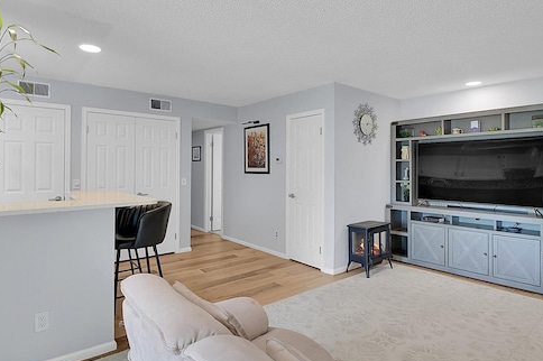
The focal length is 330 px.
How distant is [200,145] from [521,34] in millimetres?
5622

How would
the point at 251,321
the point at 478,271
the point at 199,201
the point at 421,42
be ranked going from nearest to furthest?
1. the point at 251,321
2. the point at 421,42
3. the point at 478,271
4. the point at 199,201

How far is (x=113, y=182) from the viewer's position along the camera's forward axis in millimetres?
4559

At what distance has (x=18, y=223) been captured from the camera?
208 cm

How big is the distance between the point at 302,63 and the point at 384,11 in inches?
48.4

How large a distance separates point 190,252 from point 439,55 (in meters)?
4.23

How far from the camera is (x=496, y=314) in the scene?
3.18 metres

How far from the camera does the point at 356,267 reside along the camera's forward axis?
4622mm

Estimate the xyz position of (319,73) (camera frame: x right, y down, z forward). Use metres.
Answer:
(0.55, -1.24, 3.83)

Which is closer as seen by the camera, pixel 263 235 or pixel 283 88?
pixel 283 88

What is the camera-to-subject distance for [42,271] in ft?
7.13

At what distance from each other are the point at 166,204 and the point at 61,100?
7.98 ft

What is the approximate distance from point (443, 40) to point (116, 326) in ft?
12.0

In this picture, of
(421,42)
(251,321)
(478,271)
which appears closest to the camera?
(251,321)

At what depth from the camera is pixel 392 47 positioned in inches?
119

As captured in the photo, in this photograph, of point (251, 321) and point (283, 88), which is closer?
point (251, 321)

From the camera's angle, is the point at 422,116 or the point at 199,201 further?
the point at 199,201

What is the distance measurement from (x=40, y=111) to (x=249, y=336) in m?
3.92

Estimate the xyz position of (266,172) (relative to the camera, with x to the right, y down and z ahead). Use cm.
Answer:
(-9, -14, 529)

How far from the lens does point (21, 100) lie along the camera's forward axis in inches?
153

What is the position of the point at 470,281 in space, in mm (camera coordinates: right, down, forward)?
(2356, 1195, 4088)

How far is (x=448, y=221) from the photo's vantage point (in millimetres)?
4663

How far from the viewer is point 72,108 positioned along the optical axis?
4206mm
